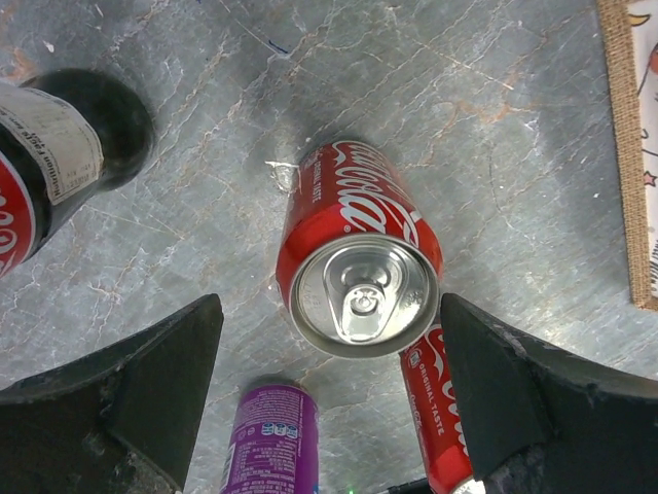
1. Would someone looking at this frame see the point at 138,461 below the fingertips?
yes
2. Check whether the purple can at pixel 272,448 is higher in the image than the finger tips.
no
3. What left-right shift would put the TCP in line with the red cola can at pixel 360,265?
0.4in to the right
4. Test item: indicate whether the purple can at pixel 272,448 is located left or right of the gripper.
left
